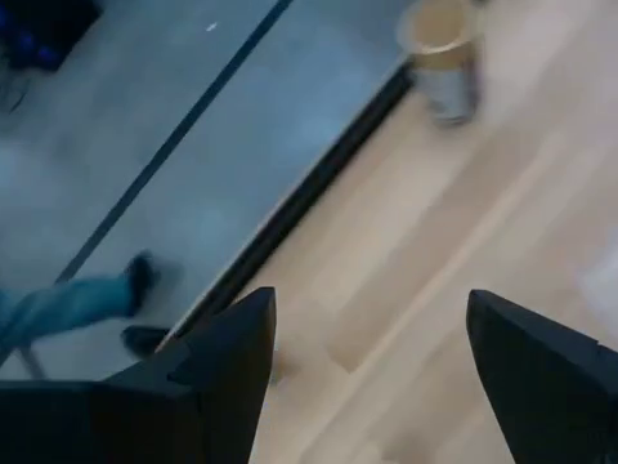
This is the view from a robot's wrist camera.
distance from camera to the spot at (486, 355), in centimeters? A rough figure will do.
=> approximately 9 cm
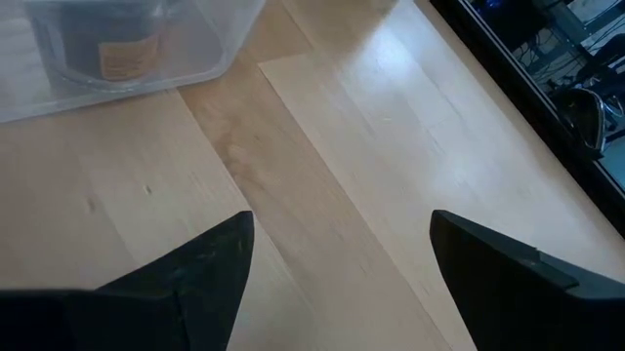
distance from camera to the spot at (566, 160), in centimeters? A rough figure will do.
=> approximately 29 cm
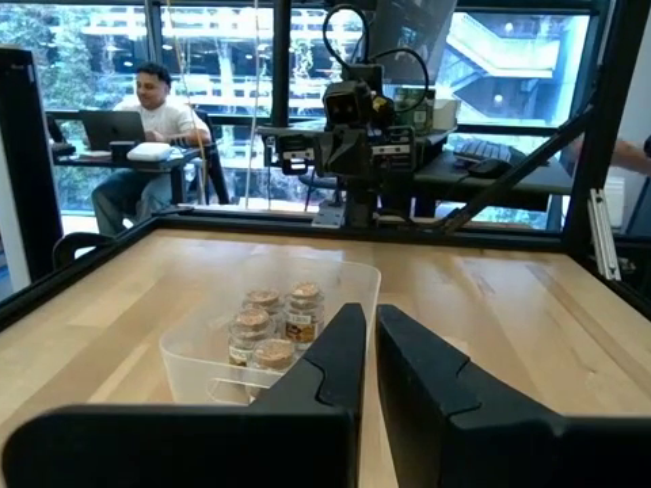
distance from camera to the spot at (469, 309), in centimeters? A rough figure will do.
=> approximately 53 cm
